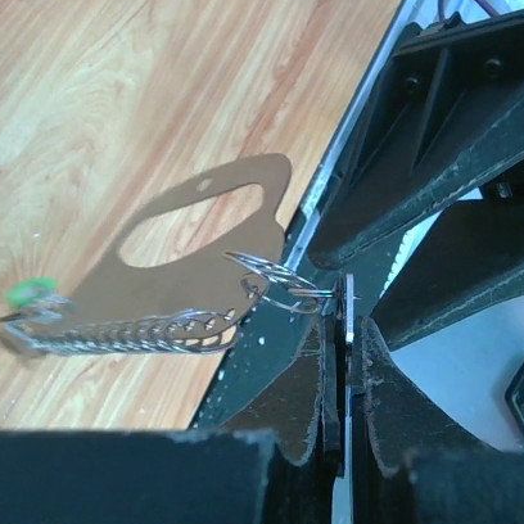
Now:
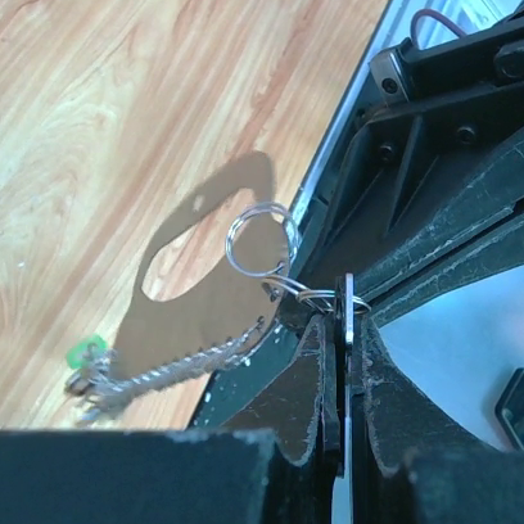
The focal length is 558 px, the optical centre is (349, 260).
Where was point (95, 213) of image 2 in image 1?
[112, 185]
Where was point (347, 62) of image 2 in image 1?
[371, 35]
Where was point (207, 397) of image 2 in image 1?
[220, 374]
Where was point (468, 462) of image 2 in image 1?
on the gripper
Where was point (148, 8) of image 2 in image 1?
out of view
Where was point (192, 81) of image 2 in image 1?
[213, 50]
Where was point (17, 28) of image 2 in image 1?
out of view
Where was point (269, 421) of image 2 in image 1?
on the gripper
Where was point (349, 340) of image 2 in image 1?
on the gripper
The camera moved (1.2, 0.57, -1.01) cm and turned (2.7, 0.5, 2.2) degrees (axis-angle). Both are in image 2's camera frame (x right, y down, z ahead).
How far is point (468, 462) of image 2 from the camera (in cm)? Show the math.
Match in image 1: it moves with the camera, so can't triangulate
Estimated depth ≈ 3.3 cm
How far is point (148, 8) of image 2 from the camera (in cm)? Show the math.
Match in image 1: out of view, so can't triangulate
Estimated depth ≈ 44.3 cm
